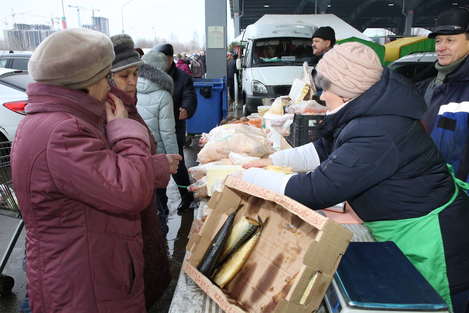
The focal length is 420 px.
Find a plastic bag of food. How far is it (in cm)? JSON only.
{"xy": [235, 146], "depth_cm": 222.9}
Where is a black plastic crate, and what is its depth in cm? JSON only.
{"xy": [304, 129], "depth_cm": 222.3}
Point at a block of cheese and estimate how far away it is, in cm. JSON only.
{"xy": [219, 174], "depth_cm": 193.4}
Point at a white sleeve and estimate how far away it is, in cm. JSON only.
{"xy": [297, 158], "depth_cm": 174.5}
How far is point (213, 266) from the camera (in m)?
1.349
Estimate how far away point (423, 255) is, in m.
1.365
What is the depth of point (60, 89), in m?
1.243
